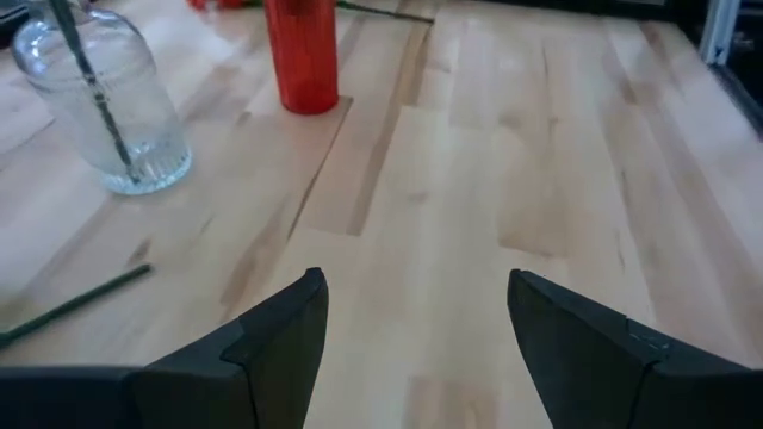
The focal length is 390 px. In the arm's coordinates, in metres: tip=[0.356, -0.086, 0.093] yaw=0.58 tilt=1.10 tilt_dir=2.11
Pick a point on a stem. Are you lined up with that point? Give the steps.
Stem: pixel (73, 41)
Spot straight below the gripper: (389, 402)
Gap right in the image ≈ -0.178 m
Gap up in the image ≈ 0.148 m
Image right, in the arm's axes = (cos(yaw), sin(yaw)) = (cos(0.58), sin(0.58)) = (0.836, 0.548)
Image up, in the arm's axes = (-sin(yaw), cos(yaw)) = (-0.548, 0.836)
Move = gap right × image right + gap up × image up = -0.178 × (0.836, 0.548) + 0.148 × (-0.548, 0.836) = (-0.230, 0.026) m
Target = tip + move = (0.356, -0.086) + (-0.230, 0.026) = (0.126, -0.060) m
Distance to move = √((-0.230)² + 0.026²) = 0.231 m
Lined up (within 0.02 m)? 0.231 ≥ 0.02, so no
